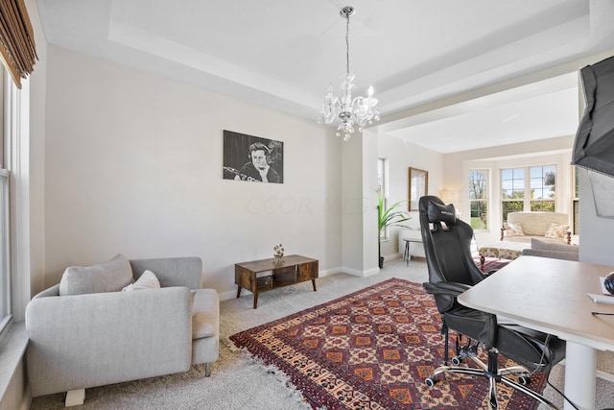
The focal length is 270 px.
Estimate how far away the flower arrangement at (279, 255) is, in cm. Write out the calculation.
Opposite edges: (279, 243), (279, 265)
Actual span: about 28.7 cm
Span in pixels = 265 - 243 = 22 px
Depth = focal length * actual span / span in pixels = 270 * 28.7 / 22 = 352.2 cm
